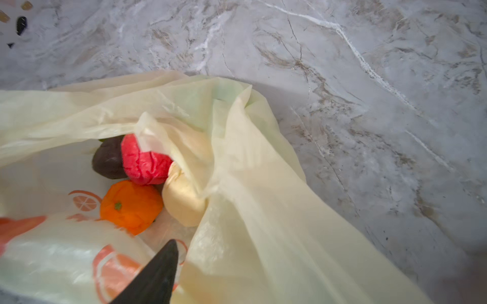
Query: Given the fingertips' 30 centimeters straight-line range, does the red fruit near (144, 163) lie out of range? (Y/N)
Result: N
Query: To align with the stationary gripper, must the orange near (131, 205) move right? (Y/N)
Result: Y
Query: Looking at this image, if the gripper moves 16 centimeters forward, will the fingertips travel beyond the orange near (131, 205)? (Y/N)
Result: Y
